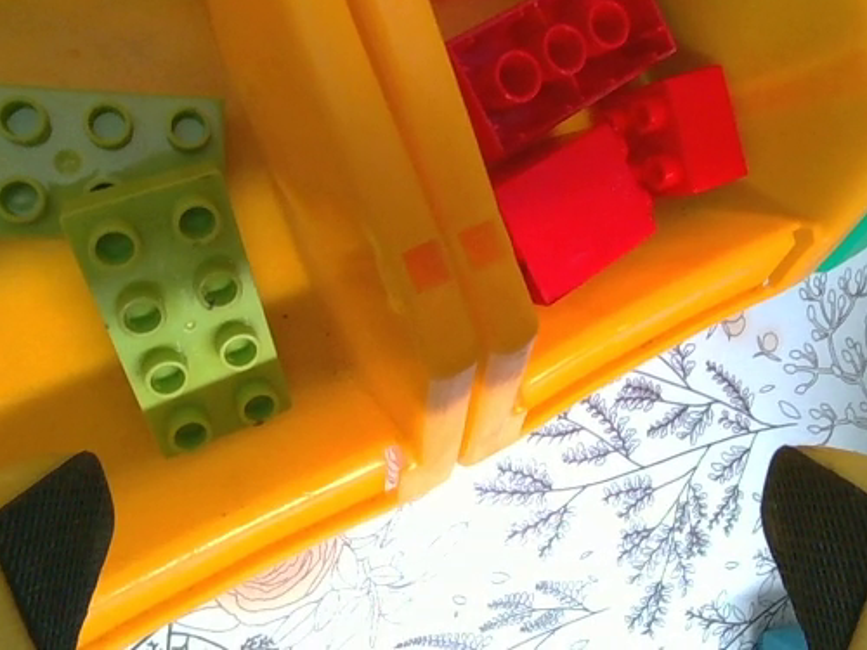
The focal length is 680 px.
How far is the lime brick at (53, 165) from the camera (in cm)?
14.0
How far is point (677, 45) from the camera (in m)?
0.195
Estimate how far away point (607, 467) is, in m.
0.209
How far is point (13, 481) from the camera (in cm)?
8.2
